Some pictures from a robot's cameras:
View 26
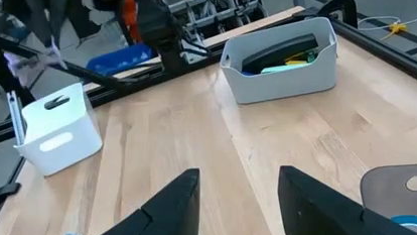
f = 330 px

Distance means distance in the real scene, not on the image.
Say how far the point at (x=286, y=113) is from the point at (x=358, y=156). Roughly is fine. 15 centimetres
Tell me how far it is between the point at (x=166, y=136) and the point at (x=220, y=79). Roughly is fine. 20 centimetres
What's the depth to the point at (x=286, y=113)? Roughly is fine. 54 centimetres
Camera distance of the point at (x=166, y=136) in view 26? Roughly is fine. 59 centimetres
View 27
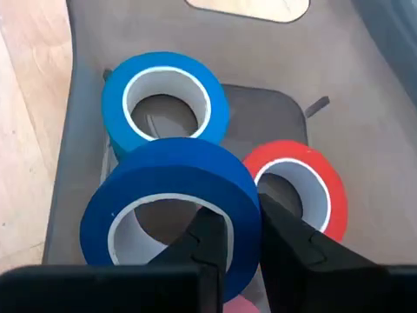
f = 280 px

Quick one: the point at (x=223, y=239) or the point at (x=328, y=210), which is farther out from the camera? the point at (x=328, y=210)
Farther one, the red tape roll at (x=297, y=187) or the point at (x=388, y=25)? the point at (x=388, y=25)
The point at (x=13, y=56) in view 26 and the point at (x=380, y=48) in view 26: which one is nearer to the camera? the point at (x=380, y=48) in view 26
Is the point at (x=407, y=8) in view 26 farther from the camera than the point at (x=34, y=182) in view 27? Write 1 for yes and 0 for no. 1
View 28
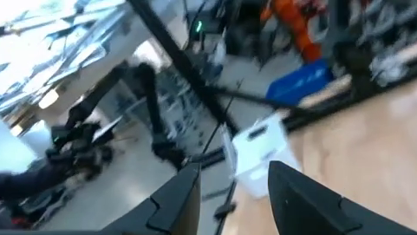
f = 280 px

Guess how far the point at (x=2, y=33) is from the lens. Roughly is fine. 411 centimetres
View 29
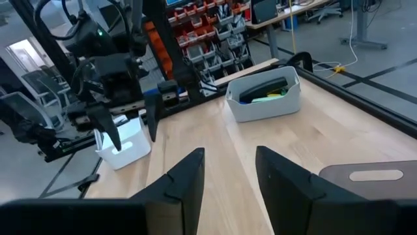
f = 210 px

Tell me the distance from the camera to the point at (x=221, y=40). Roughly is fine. 229 centimetres
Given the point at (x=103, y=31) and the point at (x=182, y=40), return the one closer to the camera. the point at (x=103, y=31)
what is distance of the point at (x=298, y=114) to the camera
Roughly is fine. 54 centimetres
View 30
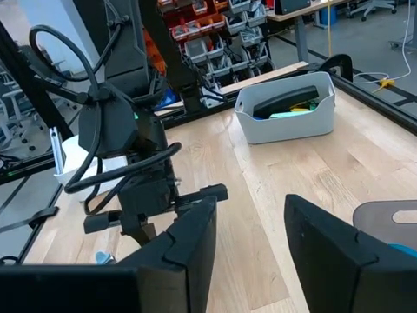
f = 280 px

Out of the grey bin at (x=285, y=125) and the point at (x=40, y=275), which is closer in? the point at (x=40, y=275)
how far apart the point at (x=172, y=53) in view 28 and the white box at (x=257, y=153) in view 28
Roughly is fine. 34 centimetres
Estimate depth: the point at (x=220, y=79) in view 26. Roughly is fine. 71 centimetres
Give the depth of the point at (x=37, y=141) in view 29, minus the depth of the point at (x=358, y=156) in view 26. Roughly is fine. 35 centimetres
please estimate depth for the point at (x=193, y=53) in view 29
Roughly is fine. 236 centimetres
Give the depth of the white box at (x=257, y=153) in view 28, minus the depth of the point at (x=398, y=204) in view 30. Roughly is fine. 42 centimetres
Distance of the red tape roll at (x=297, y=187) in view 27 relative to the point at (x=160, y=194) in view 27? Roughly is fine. 9 centimetres
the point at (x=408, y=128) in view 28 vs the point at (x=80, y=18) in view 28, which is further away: the point at (x=80, y=18) in view 28
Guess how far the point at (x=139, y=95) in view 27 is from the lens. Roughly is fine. 15 centimetres
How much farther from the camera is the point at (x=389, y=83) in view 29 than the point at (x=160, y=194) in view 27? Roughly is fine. 182 centimetres
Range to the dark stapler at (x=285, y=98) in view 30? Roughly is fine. 61 centimetres
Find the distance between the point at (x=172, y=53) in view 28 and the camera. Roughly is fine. 75 centimetres
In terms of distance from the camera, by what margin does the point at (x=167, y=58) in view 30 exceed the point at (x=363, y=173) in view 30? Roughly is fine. 23 centimetres
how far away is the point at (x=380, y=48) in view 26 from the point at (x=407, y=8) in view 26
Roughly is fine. 261 centimetres
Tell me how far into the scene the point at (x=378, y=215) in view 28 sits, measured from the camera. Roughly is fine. 6 centimetres
